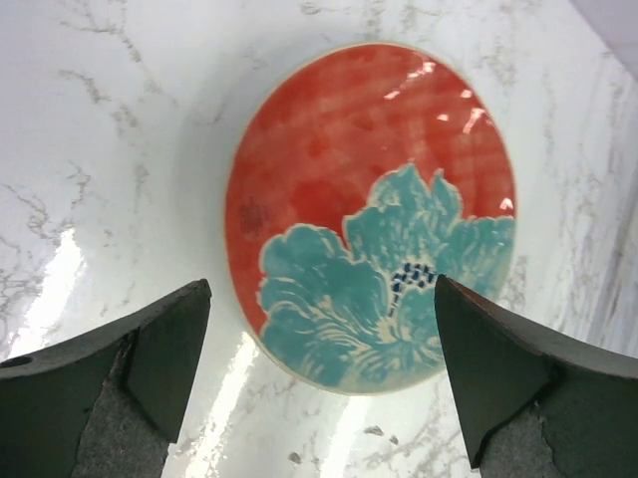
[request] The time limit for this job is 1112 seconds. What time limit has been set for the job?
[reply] 1112 seconds
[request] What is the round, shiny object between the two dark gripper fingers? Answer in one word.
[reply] Plate
[request] How far does pixel (63, 361) lie from the point of view of this shot? I need it in cm.
[reply] That's 7.4 centimeters.
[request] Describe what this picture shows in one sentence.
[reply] Two black gripper fingers reach over a red plate with a teal flower design, which sits on a white surface with a grey-brown pattern.
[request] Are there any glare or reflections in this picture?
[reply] Yes, bright streaks of light reflect off the shiny surfaces.
[request] Ranking pixel (501, 293) and pixel (445, 233) by distance from the camera, which comes out farther?
[reply] Pixel (501, 293) is farther.
